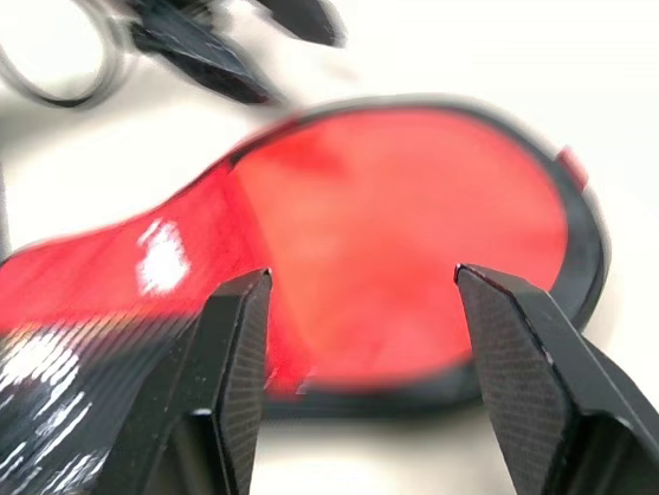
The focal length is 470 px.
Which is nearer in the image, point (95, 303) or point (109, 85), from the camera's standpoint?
point (95, 303)

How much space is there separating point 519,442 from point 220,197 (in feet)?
0.608

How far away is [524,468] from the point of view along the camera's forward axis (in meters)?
0.073

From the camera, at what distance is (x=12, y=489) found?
16.7cm

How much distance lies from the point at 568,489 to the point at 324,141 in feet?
0.676

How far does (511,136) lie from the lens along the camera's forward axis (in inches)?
9.59

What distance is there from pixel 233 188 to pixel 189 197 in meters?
0.022

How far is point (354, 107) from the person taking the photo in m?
0.263

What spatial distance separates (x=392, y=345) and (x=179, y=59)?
17.0 cm

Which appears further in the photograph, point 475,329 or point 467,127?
point 467,127

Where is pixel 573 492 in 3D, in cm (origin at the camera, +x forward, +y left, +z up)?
(6.6, -3.4, -3.4)

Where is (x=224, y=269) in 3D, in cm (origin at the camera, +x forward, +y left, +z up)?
(20.7, 4.7, -1.0)

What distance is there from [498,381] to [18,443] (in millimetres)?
182

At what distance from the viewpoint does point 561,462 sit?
0.064 m

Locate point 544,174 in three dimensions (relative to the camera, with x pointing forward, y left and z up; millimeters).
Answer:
(225, -103, 35)

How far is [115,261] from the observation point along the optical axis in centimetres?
21.4

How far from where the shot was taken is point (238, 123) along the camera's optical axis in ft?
0.920

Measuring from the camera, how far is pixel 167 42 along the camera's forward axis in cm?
22.0

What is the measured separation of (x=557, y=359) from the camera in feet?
0.219

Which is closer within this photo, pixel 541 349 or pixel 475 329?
pixel 541 349

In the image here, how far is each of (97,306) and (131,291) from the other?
0.052 feet

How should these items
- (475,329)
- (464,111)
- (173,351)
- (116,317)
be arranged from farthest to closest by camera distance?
(464,111) > (116,317) > (475,329) > (173,351)

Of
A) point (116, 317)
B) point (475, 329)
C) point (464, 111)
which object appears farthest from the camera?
point (464, 111)
